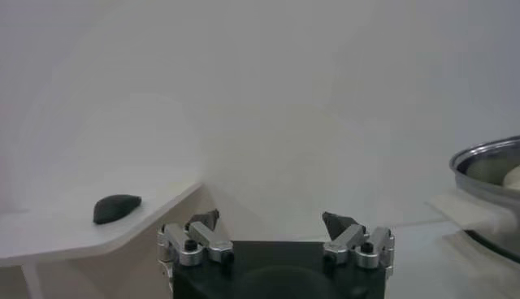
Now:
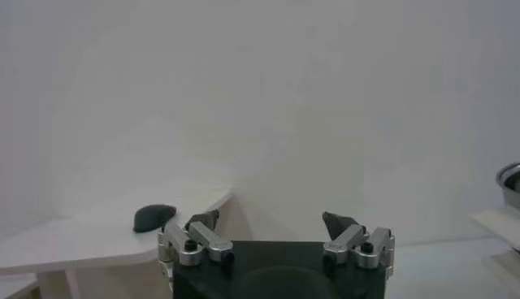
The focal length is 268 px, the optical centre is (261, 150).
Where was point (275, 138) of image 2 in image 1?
[245, 125]
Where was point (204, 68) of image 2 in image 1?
[170, 52]
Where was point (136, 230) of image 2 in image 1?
[96, 221]
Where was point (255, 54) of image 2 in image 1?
[224, 38]
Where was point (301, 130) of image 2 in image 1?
[270, 117]
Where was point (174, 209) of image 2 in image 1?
[139, 199]
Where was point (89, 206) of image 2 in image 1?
[48, 198]
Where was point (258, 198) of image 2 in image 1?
[228, 186]
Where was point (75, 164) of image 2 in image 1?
[30, 153]
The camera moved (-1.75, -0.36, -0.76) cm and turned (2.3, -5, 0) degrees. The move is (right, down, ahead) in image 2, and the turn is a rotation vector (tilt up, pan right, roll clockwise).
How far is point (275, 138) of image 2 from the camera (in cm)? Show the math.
Match in image 1: (245, 125)
Lens distortion: small
Without the rotation = (245, 125) rotated by (-2.3, 5, 0) degrees = (268, 136)
Shift in x = 268 − 275 = -7 px, too small to triangulate
Depth by eye ≈ 67.3 cm
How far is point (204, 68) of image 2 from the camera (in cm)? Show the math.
Match in image 1: (170, 52)
Lens distortion: small
Without the rotation = (170, 52) rotated by (-2.3, 5, 0) degrees = (196, 66)
Shift in x = 196 − 204 = -8 px, too small to triangulate
Depth by eye ≈ 68.1 cm
